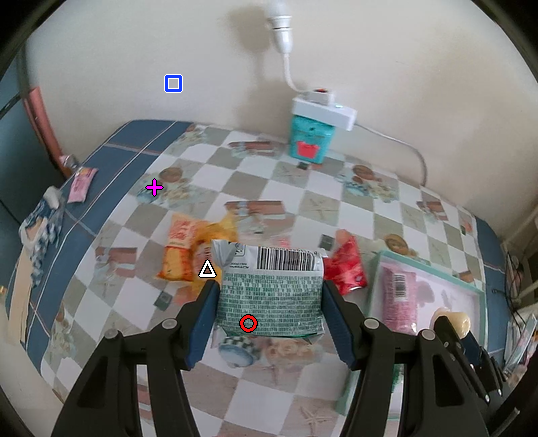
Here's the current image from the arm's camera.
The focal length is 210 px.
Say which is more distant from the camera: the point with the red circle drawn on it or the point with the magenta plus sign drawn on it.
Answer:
point with the magenta plus sign drawn on it
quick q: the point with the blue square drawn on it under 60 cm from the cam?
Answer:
Yes.
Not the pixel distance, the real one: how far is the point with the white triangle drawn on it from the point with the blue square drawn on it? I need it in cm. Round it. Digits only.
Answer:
49
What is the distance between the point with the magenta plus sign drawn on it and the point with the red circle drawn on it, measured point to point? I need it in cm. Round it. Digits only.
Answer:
34
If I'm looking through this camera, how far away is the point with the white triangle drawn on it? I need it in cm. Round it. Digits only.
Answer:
21
